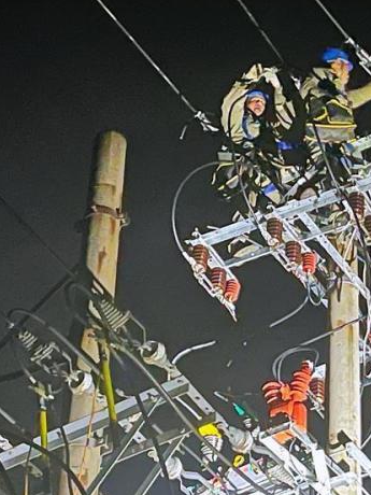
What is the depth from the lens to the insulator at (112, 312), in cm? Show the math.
Edges: (92, 301), (126, 326)
Actual span across the line of sight ≈ 25.0 cm
Span in the image = √((126 - 92)² + (326 - 301)²) = 42 px
Focal length ≈ 1180 px
Distance from the camera = focal length · actual span / span in the image = 1180 · 25.0 / 42 = 702.4 cm
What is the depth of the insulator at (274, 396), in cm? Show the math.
Edges: (275, 380), (275, 416)
Actual span across the line of sight ≈ 26.4 cm
Span in the image = 416 - 380 = 36 px
Distance from the camera = focal length · actual span / span in the image = 1180 · 26.4 / 36 = 865.3 cm
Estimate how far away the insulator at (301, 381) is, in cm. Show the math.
Edges: (305, 360), (297, 401)
Actual span across the line of sight ≈ 30.8 cm
Span in the image = √((305 - 297)² + (401 - 360)²) = 42 px
Distance from the camera = focal length · actual span / span in the image = 1180 · 30.8 / 42 = 865.3 cm
